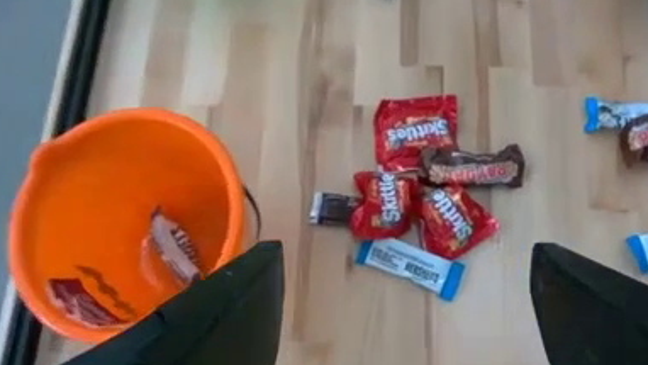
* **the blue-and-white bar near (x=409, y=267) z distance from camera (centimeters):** 47.6
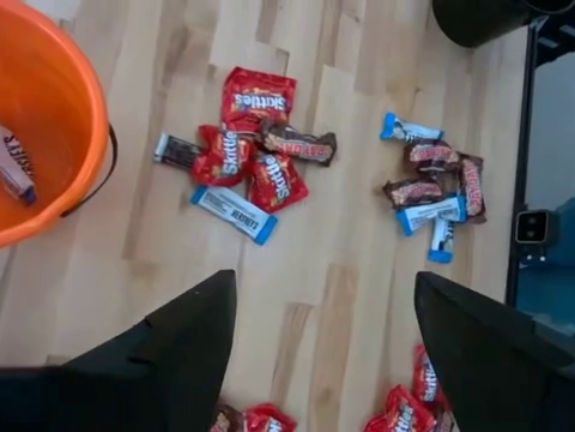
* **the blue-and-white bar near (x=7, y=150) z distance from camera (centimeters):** 33.9
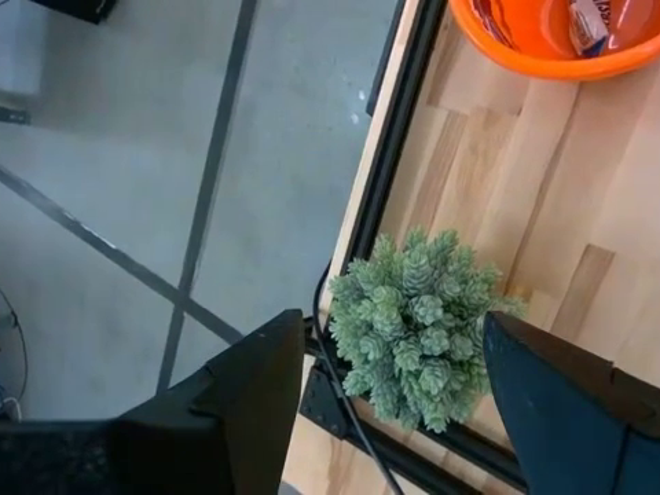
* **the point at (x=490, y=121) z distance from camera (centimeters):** 39.1
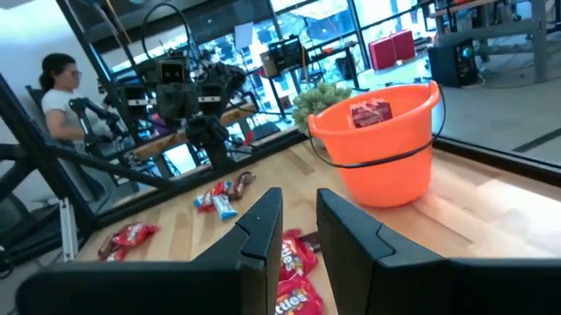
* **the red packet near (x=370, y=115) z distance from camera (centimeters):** 45.9
